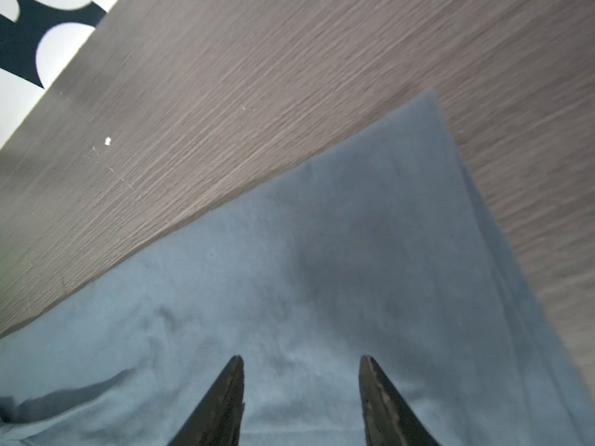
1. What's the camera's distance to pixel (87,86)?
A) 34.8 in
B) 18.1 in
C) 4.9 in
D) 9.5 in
D
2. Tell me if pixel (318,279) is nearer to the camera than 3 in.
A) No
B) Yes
A
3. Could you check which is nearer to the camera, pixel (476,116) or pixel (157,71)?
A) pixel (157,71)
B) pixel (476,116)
B
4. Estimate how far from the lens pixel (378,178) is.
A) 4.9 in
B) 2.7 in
A
